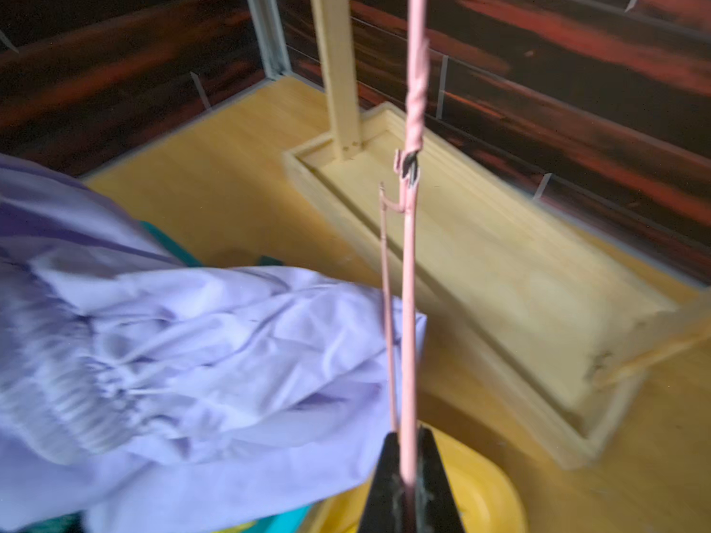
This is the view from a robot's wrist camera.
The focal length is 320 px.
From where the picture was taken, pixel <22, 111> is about 588 millimetres away.
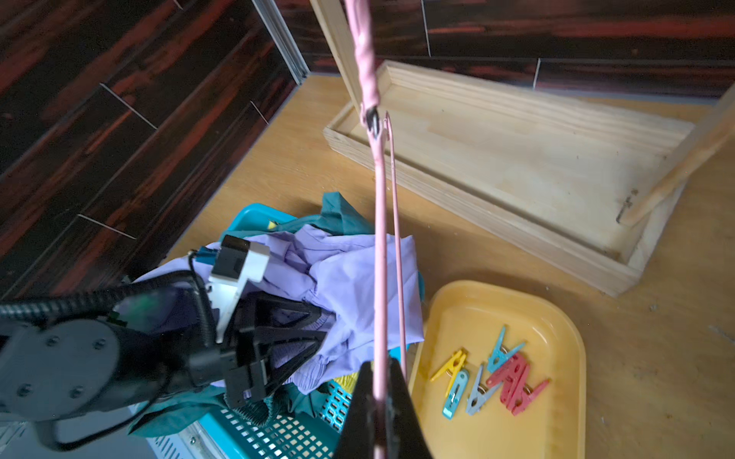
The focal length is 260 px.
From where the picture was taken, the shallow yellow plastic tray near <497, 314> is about 348 millimetres away.
